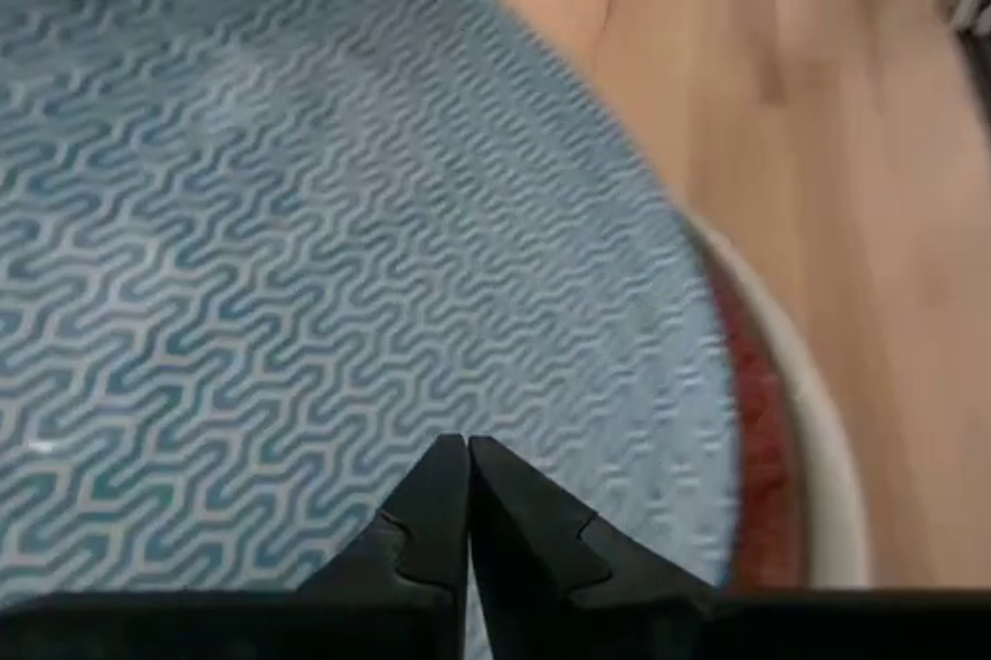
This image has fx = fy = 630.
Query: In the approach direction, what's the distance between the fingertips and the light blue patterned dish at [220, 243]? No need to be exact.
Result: 25 millimeters
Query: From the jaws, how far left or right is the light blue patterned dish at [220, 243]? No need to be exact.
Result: left 48 millimeters
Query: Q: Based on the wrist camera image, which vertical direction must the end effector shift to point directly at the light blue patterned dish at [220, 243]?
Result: up
